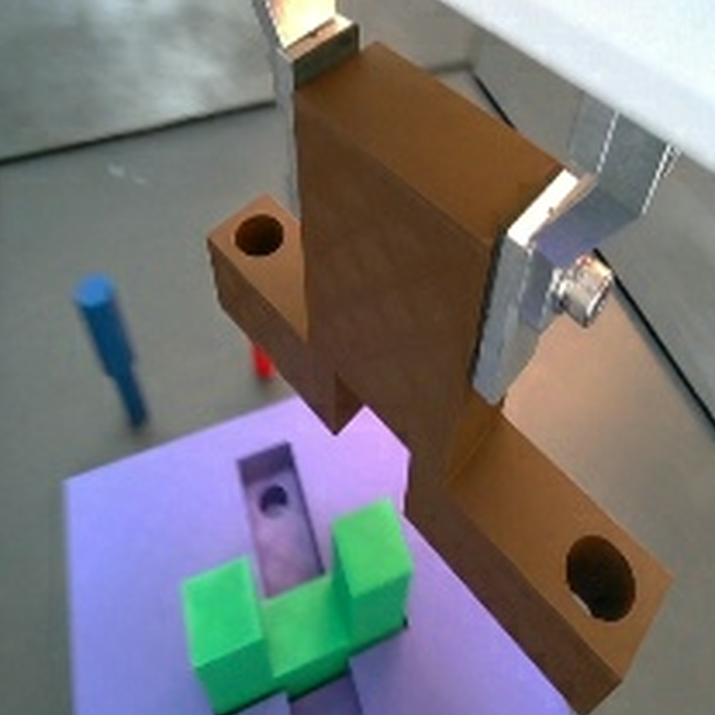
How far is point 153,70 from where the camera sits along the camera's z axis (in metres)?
0.586

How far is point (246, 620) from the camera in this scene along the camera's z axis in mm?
231

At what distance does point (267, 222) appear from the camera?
23.7cm

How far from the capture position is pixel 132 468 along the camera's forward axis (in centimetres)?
32.7

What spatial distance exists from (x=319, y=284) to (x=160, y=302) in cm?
33.8

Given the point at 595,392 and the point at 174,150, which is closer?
the point at 595,392

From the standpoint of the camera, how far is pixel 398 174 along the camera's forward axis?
0.412 feet

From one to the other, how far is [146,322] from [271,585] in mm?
228

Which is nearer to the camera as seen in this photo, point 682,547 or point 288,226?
point 288,226

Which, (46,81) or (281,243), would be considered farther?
(46,81)

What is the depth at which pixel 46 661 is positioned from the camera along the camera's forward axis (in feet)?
1.058

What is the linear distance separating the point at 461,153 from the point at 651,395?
1.233ft

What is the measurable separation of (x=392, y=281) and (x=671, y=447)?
35.8cm

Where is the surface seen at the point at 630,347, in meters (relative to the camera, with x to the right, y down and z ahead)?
(0.234, -0.007, 0.457)

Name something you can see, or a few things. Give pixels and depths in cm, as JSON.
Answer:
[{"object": "green U-shaped block", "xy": [288, 616], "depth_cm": 27.6}, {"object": "lavender board", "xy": [129, 644], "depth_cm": 27.7}]

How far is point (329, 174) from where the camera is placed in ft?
0.473

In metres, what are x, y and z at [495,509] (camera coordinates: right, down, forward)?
(0.043, 0.036, 0.168)

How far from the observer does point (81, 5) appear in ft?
1.838
